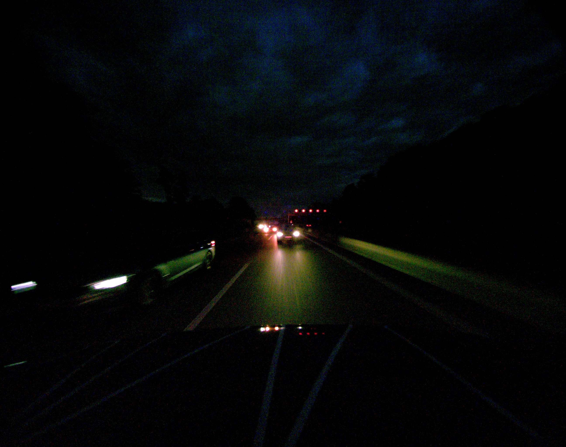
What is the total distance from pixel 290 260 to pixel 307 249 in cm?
389

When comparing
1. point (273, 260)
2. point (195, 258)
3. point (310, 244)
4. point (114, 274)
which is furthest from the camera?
point (310, 244)

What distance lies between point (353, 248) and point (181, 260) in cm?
807

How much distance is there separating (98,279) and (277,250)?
30.4 ft

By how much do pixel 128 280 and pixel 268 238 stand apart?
1915cm

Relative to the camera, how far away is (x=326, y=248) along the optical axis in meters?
12.4

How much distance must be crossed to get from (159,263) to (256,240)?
612 inches

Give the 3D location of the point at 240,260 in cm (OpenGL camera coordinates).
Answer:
(-204, -161, -935)

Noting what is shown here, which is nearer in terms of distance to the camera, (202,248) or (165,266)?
(165,266)

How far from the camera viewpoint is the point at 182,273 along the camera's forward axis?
16.5 feet

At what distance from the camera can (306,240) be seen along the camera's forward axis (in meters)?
18.6

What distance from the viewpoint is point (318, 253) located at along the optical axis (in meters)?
10.7

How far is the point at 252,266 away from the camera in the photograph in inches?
309

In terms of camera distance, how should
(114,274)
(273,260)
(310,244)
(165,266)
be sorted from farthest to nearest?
(310,244) → (273,260) → (165,266) → (114,274)

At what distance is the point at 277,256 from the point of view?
33.5 feet

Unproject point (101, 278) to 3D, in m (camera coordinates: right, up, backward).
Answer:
(-3.17, -0.91, -3.44)

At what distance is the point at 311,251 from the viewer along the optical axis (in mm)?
11341

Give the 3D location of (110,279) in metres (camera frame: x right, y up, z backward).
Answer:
(-2.99, -0.93, -3.41)

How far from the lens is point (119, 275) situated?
3.54 meters

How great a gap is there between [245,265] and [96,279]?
16.5 ft

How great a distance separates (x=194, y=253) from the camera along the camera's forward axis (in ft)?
19.0

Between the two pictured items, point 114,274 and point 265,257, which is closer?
point 114,274

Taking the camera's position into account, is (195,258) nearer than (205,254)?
Yes
